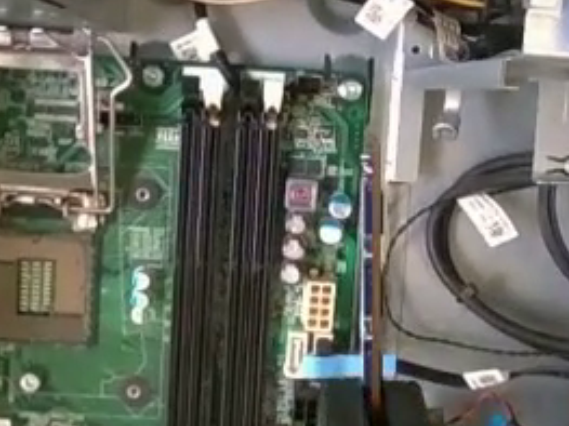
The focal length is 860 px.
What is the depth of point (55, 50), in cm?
28.1
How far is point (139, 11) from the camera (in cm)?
31.7
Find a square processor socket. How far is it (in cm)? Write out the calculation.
Pixel: (35, 273)
Edges: (34, 343), (38, 235)
Span in pixels = √((38 − 34)² + (343 − 235)²) = 108 px
True span ≈ 4.0 cm
Distance from the camera = focal length × true span ÷ span in pixels = 860 × 4.0 ÷ 108 = 31.9 cm
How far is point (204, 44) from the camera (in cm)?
30.9
